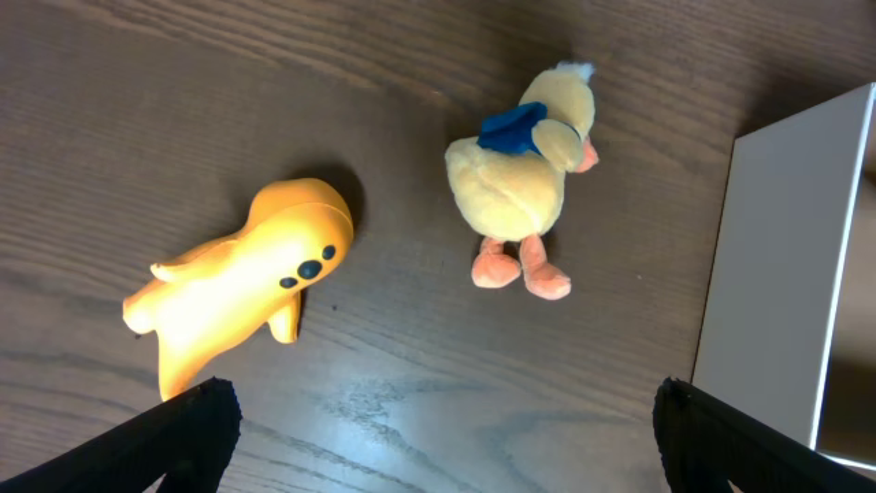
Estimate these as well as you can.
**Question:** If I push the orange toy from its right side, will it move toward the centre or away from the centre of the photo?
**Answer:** Away from the centre.

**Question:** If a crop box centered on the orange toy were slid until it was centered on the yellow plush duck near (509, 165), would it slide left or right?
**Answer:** Right.

